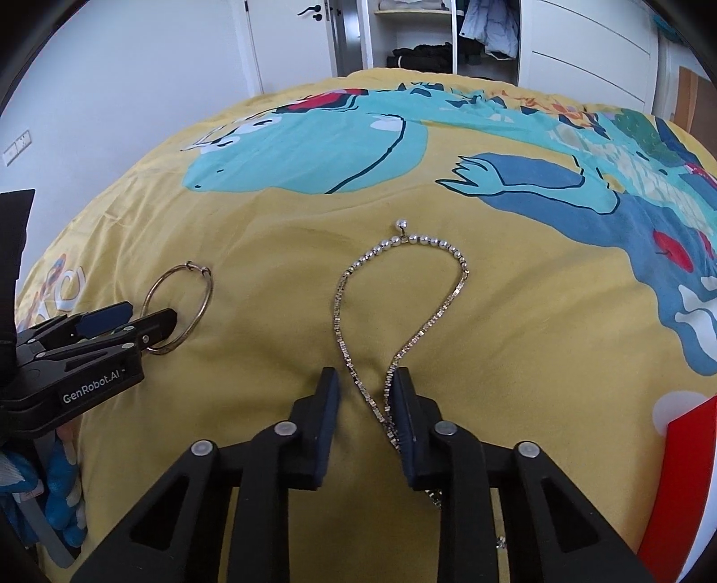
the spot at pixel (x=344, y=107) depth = 36.3 centimeters
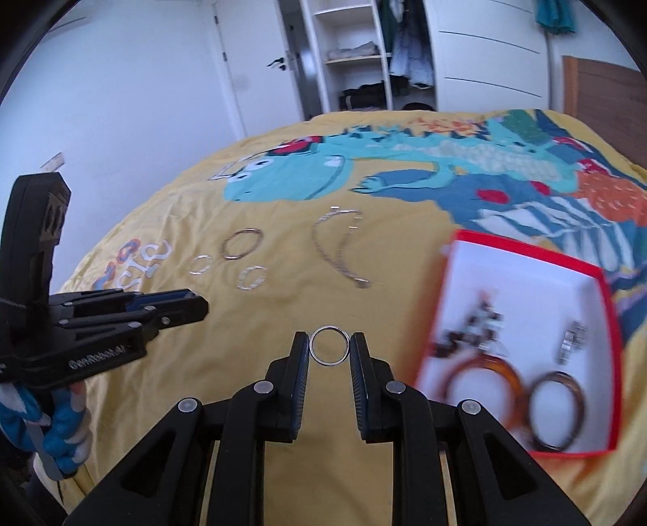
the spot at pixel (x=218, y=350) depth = 23.6 centimeters
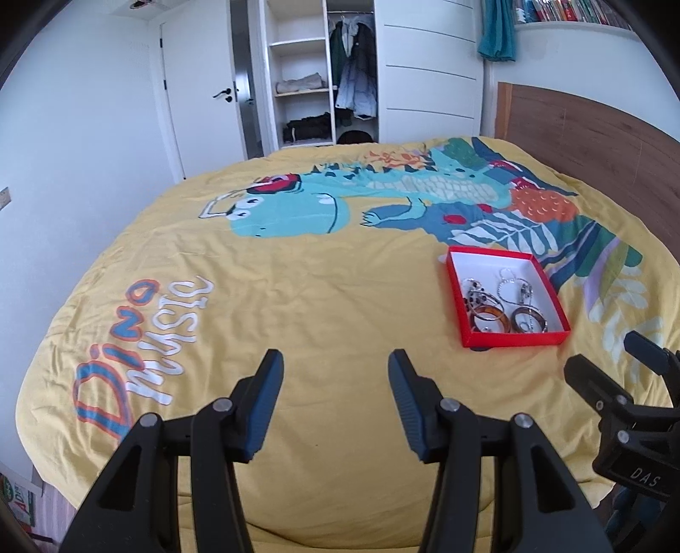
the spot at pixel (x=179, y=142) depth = 175.2 centimeters
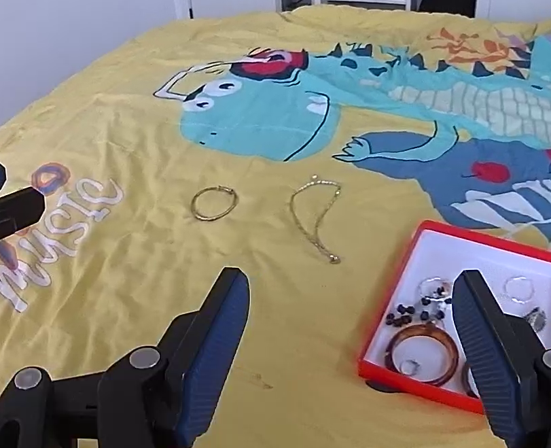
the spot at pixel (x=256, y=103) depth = 82.5 centimeters
